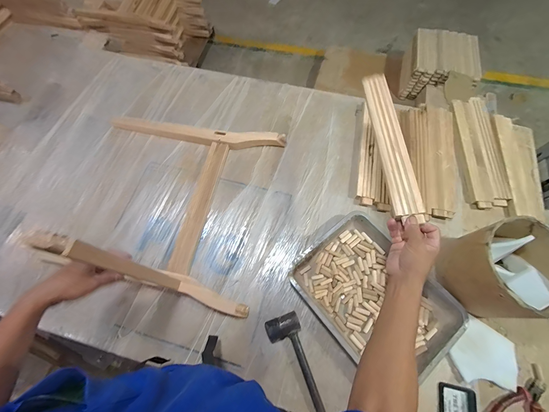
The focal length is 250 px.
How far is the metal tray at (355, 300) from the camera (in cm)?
66.4
